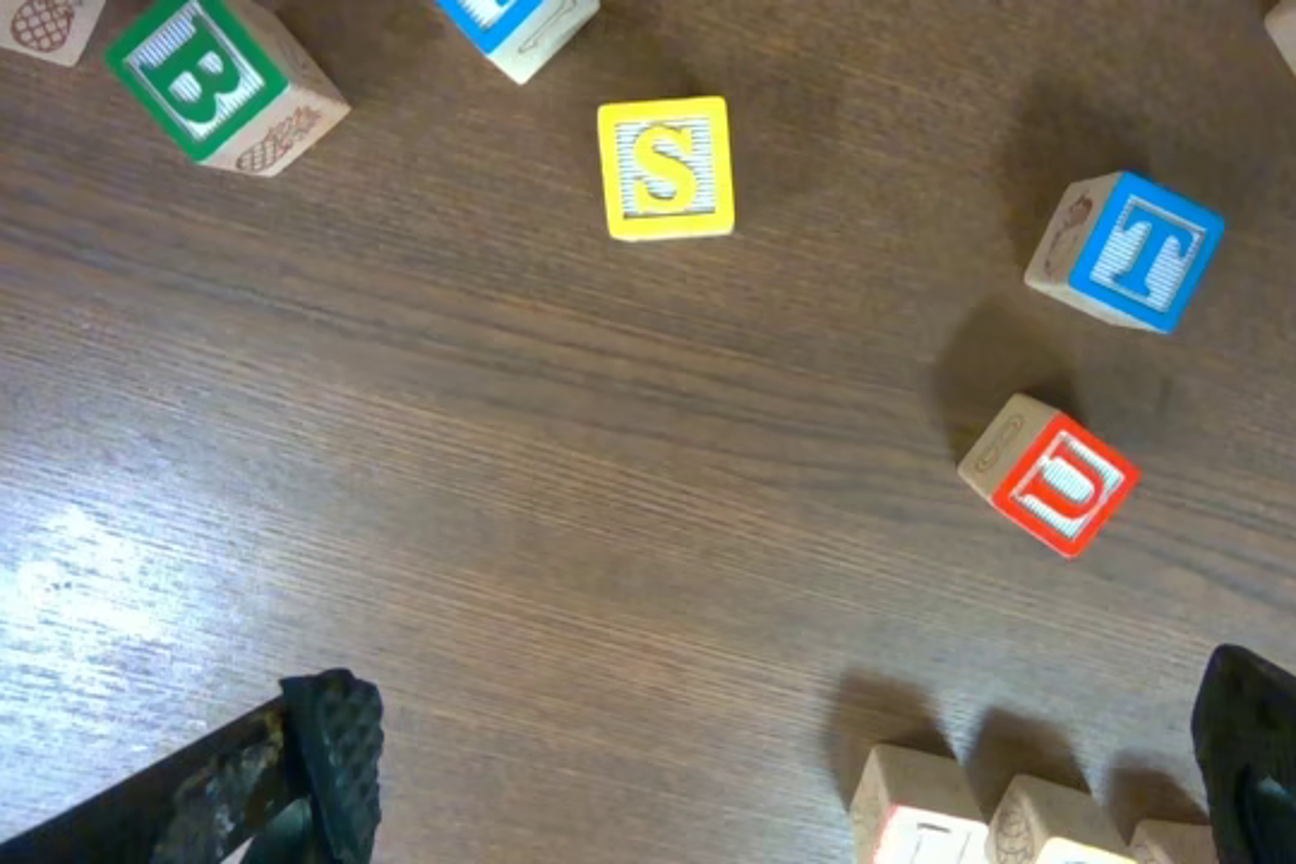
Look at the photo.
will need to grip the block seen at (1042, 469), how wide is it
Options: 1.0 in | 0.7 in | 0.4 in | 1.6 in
1.6 in
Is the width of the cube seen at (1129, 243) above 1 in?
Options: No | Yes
Yes
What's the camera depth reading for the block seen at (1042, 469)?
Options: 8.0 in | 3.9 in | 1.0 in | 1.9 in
8.0 in
